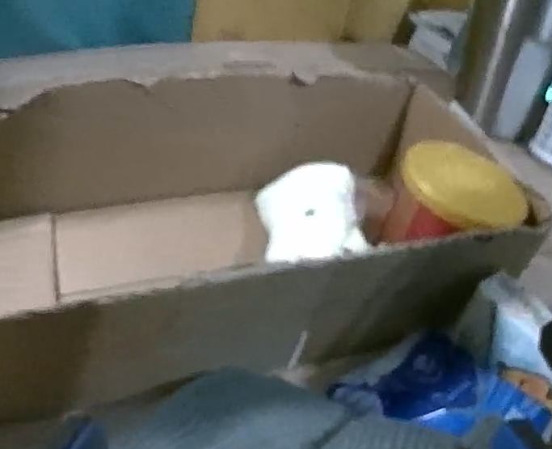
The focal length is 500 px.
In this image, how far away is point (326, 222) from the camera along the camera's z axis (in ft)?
0.672

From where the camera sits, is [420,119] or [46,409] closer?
[46,409]

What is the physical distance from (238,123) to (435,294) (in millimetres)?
126

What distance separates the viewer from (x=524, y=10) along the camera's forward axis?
1.053ft

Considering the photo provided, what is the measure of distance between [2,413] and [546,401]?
0.660 ft

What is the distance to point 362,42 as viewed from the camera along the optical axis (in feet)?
1.784

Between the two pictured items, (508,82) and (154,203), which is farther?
(508,82)

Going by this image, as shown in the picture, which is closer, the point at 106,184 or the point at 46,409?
the point at 46,409

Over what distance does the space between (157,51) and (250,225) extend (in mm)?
273

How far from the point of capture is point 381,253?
0.498ft

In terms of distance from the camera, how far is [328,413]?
0.451ft

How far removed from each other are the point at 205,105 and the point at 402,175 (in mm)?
100

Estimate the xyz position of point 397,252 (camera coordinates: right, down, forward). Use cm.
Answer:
(3.8, 0.8, 15.4)

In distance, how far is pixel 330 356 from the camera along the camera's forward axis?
0.192 m

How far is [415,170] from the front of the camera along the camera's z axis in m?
0.192

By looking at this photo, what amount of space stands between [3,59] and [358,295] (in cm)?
41.6

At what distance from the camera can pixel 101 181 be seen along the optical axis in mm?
236

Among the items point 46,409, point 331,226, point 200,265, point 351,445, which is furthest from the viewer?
point 200,265

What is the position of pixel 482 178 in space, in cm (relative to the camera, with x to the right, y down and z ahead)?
(8.7, -2.1, 19.9)

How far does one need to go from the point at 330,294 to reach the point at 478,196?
0.077m

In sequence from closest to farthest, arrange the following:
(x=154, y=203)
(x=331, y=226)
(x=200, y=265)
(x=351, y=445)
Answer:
(x=351, y=445)
(x=331, y=226)
(x=200, y=265)
(x=154, y=203)

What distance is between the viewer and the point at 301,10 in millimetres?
484

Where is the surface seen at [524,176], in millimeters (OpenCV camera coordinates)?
(191, -42, 353)
